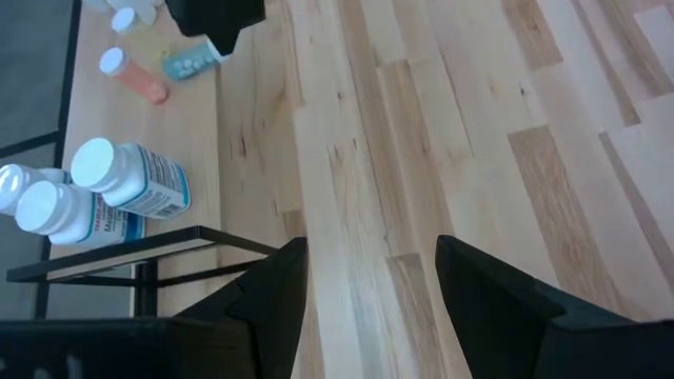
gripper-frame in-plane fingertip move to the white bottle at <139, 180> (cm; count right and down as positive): [-16.6, 2.5]
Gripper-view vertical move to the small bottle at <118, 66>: up
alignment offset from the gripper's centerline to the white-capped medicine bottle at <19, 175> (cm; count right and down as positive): [-26.2, 2.2]
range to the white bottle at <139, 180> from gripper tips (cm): 22.7
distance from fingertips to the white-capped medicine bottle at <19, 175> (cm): 30.5
